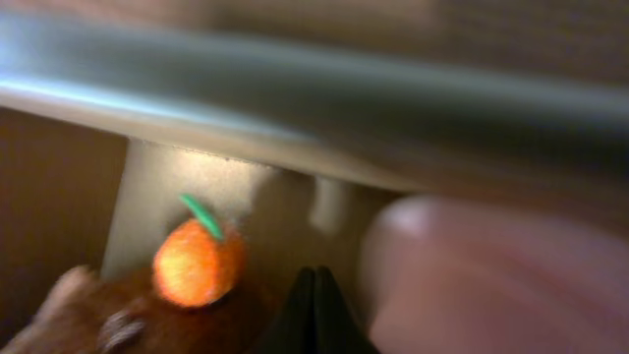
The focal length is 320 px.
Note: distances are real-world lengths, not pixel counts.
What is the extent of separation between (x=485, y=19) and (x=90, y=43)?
158 millimetres

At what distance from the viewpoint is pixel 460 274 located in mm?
107

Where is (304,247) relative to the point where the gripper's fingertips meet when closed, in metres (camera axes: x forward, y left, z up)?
(0.021, 0.002, 0.009)

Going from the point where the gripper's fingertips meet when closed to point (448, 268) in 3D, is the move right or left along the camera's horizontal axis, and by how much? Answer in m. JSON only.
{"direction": "right", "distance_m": 0.047}

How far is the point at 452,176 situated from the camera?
109mm

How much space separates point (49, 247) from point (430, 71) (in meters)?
0.169

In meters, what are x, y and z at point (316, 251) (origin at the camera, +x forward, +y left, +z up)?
(0.115, -0.002, -0.027)

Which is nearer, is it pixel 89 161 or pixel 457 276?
pixel 457 276

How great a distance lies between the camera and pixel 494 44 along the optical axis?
0.366 ft

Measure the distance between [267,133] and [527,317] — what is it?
10.8cm

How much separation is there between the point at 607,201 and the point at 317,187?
3.71 inches

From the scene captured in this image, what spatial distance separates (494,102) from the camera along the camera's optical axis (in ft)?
0.358

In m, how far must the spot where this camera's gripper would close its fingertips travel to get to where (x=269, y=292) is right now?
0.027

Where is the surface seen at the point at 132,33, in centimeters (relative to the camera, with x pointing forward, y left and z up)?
(13.3, 7.6, 6.0)

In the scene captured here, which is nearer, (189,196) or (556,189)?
(556,189)

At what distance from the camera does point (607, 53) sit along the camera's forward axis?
0.106 m

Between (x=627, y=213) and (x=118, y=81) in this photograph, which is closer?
(x=627, y=213)

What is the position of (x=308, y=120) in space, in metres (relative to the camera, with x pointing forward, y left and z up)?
(0.118, 0.001, 0.020)

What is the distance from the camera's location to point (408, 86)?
0.114m

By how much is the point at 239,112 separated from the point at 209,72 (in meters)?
0.021

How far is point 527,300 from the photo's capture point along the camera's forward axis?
10.3cm

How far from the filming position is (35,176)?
0.136m

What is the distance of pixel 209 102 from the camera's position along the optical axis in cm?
12.4

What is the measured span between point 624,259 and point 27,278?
22.3cm

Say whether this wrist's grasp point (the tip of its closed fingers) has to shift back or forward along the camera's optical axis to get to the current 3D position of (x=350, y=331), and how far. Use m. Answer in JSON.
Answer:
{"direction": "back", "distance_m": 0.036}
